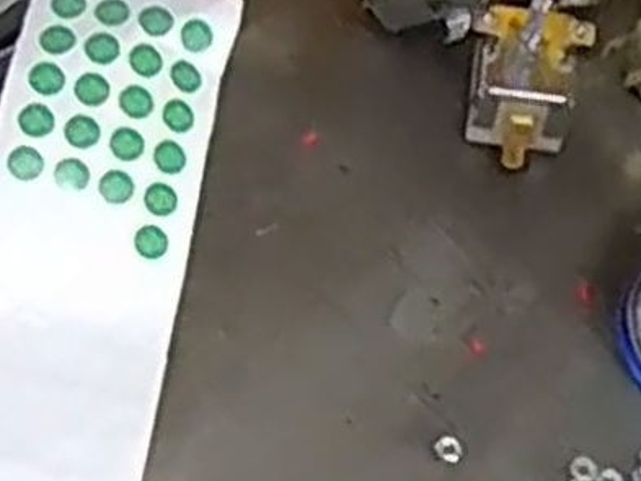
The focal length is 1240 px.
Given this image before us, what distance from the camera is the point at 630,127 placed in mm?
399

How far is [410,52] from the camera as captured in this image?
1.353 ft

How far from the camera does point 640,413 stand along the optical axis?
0.340 m

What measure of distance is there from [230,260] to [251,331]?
24mm

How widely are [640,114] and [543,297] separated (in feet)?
0.250

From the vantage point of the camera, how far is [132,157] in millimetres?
353

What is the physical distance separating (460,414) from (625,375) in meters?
0.047

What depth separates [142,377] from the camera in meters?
0.331

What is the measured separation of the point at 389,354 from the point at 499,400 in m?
0.033

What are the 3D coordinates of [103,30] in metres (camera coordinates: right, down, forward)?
(-0.062, -0.060, 0.358)

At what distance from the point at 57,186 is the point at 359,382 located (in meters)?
0.100

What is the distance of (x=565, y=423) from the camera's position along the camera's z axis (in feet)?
1.109

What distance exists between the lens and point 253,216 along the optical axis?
1.211 ft

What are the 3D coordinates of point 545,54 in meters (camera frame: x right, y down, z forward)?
(0.067, -0.055, 0.382)

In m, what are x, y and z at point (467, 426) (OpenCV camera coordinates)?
(0.040, 0.051, 0.338)

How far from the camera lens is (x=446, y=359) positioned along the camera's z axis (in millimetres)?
350

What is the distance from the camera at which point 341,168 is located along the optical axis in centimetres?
38.4

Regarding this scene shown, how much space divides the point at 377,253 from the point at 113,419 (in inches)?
3.74
